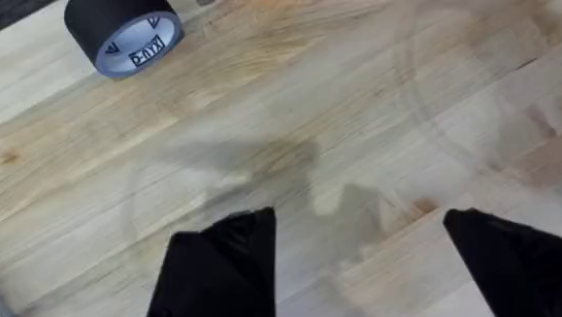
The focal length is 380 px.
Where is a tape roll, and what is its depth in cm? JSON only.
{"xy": [111, 34], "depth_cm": 31.8}
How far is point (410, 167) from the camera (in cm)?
42.3
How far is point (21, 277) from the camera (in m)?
0.401
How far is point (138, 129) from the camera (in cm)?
40.9
